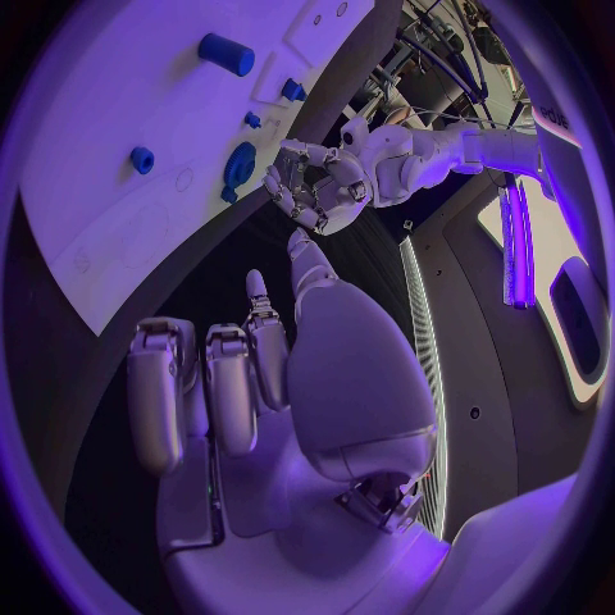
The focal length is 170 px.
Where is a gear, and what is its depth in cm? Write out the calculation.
Position in the image: (238, 168)
Edges: (230, 185), (251, 143)
Size in the image = sqrt((251 - 230)^2 + (185 - 143)^2) = 47 px
True size ≈ 5.9 cm
Depth = focal length * true size / size in the image = 170 * 5.9 / 47 = 21.3 cm
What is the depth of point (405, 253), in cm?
230.8
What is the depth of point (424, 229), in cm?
217.4
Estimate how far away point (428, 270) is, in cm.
184.7
